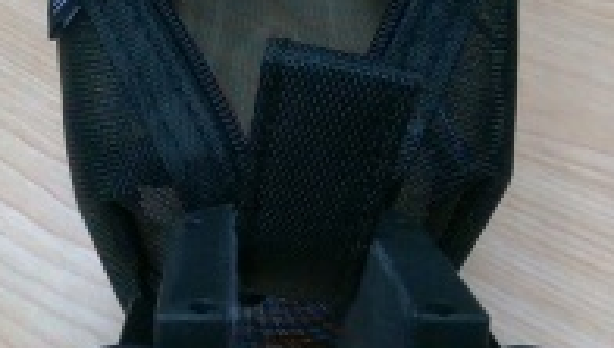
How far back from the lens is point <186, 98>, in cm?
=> 9.2 cm from the camera.
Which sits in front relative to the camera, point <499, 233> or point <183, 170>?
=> Pretty sure it's point <183, 170>.
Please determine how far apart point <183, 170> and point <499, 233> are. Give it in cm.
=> Estimated: 10.5 cm.
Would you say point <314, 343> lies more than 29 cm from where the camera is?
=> No.
